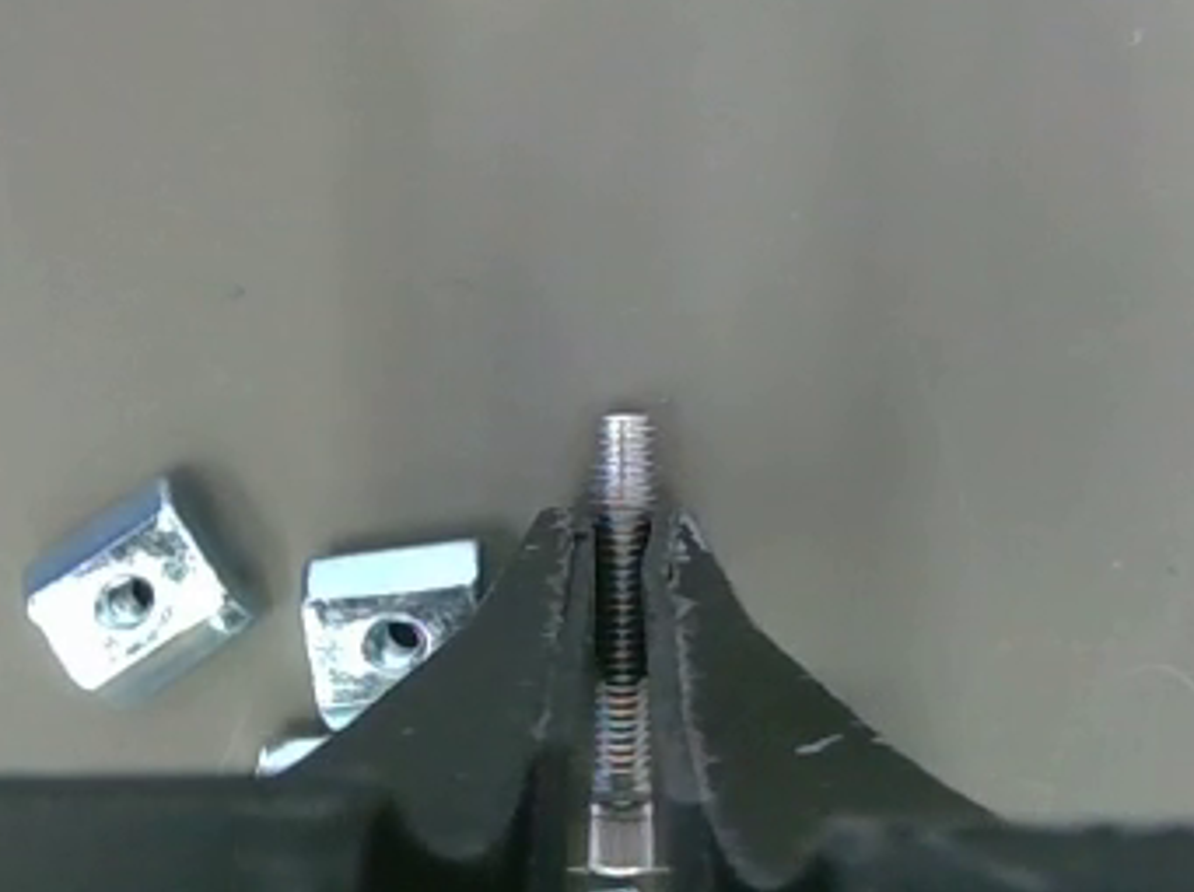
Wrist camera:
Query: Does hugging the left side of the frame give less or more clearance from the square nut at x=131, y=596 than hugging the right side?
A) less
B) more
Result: A)
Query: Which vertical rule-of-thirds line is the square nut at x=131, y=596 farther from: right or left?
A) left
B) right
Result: B)
